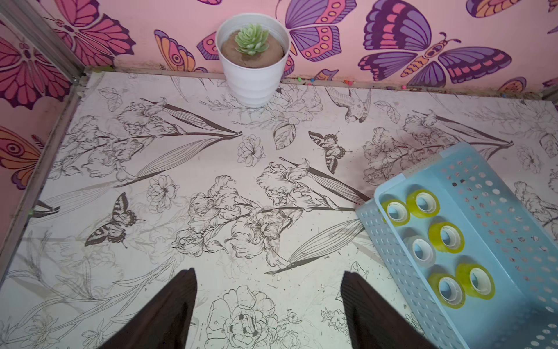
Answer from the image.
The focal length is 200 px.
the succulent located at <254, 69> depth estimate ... 31 cm
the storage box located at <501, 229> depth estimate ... 33 cm
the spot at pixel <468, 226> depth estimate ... 36 cm
